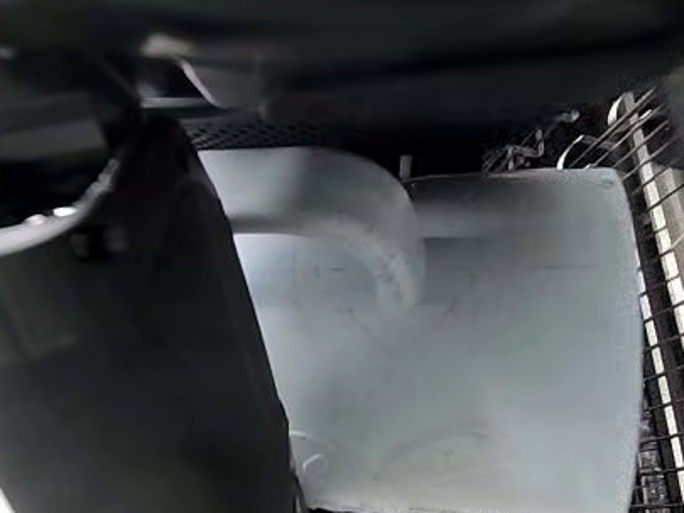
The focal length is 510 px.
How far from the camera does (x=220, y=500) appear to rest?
60 millimetres

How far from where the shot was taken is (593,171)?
0.098 meters

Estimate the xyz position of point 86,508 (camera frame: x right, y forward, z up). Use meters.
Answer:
(-0.029, 0.055, -0.029)

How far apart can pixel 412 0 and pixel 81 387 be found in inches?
1.92

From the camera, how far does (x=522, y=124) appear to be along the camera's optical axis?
0.221 ft

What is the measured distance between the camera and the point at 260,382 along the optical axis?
0.063 m

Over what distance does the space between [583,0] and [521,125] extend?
0.021 m

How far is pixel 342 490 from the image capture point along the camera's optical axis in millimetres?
88

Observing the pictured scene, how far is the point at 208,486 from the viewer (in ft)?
0.192

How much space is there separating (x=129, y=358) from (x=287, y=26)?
36mm

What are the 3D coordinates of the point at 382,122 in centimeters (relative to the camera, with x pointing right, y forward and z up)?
(0.5, 6.8, 1.7)

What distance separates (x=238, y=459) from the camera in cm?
6.0

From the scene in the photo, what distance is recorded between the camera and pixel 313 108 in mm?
60

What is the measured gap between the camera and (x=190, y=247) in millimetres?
55

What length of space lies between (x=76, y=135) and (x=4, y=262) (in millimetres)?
14

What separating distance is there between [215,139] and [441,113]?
0.109 ft

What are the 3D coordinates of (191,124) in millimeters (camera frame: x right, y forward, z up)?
(-20, 70, 18)
